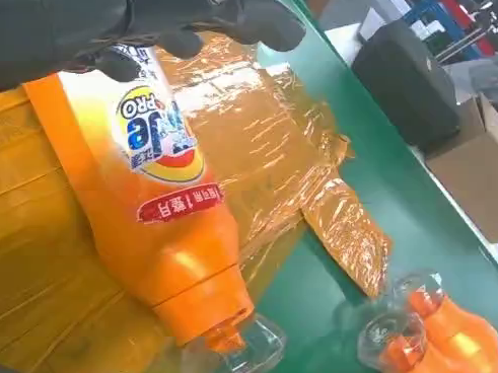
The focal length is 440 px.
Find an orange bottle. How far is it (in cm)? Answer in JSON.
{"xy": [160, 210], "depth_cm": 22.9}
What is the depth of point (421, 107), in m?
0.79
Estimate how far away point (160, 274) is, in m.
0.22
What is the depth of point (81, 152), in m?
0.24
